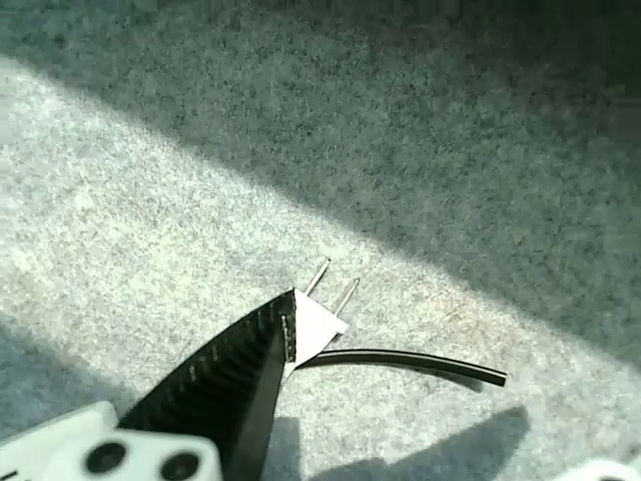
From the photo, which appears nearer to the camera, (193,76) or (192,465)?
(192,465)

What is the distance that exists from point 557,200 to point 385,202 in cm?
6.6

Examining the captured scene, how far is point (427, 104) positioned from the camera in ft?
0.571

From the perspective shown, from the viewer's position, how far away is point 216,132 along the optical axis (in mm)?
169

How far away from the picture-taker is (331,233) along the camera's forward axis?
168mm

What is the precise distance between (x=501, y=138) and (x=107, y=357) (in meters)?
0.165

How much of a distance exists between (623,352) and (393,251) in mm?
95

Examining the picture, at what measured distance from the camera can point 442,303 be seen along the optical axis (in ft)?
0.550

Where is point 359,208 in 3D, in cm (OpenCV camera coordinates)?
(1.4, -1.2, 16.9)

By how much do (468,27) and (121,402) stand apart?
189 millimetres

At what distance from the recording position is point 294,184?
0.169 metres

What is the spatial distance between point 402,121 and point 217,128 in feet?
0.229

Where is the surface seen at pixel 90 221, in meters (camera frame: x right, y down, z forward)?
(-0.082, -0.006, 0.163)

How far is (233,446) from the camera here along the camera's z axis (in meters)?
0.080

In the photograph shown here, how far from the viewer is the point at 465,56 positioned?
0.578ft

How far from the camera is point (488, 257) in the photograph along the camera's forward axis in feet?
0.558

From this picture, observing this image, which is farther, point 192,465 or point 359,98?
point 359,98

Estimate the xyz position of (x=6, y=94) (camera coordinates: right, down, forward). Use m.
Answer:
(-0.114, -0.053, 0.164)

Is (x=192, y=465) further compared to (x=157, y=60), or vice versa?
(x=157, y=60)

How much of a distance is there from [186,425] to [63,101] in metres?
0.137

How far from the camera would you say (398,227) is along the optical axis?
0.556 feet
